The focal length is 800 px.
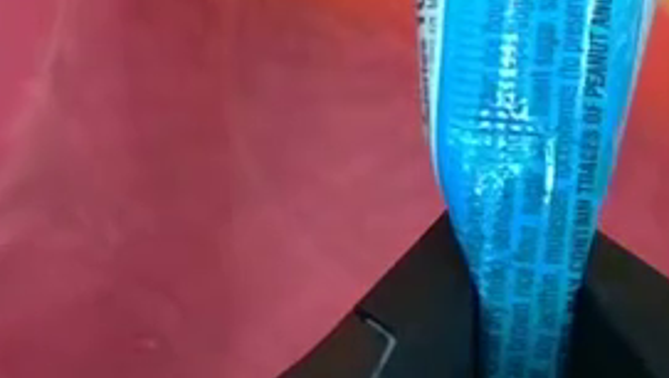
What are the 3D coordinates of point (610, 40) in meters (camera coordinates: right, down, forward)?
(0.028, -0.015, 0.076)

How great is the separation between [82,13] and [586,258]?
0.188 metres

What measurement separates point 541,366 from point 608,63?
31 millimetres

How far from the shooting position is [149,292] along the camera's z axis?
0.232 meters

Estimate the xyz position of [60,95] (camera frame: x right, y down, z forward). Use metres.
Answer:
(-0.075, -0.027, 0.231)

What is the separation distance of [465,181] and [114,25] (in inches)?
7.03

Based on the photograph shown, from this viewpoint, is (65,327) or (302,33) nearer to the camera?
(65,327)

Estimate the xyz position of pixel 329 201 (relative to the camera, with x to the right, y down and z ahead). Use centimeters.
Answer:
(-0.1, 0.3, 24.7)

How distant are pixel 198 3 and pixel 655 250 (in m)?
0.173

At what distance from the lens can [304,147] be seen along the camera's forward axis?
0.246 m

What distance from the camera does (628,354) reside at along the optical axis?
0.225 feet

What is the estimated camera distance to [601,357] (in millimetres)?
77

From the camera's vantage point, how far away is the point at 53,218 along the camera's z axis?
22.9 centimetres

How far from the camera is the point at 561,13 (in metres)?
0.076

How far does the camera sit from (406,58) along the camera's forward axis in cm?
25.5

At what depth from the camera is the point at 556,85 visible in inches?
3.02

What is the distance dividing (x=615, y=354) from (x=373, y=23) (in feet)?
0.629

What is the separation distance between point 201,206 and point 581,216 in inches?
6.71

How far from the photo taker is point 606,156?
0.079m
